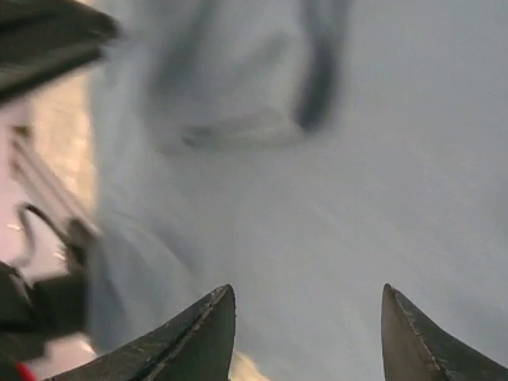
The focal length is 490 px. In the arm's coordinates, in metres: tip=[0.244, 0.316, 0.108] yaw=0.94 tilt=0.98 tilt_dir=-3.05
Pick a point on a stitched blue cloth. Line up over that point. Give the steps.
Stitched blue cloth: pixel (470, 126)
Going straight down, the gripper lands at: (462, 250)
Gap right in the image ≈ 0.000 m
Gap up in the image ≈ 0.053 m
Image right, in the arm's axes = (cos(yaw), sin(yaw)) = (cos(0.94), sin(0.94)) = (0.590, 0.808)
Image up, in the arm's axes = (-sin(yaw), cos(yaw)) = (-0.808, 0.590)
Move = gap right × image right + gap up × image up = 0.000 × (0.590, 0.808) + 0.053 × (-0.808, 0.590) = (-0.043, 0.031) m
Target = tip + move = (0.244, 0.316) + (-0.043, 0.031) = (0.201, 0.347) m
Length of the move = √((-0.043)² + 0.031²) = 0.053 m
Lined up before the move (within 0.02 m)? 0.053 ≥ 0.02, so no
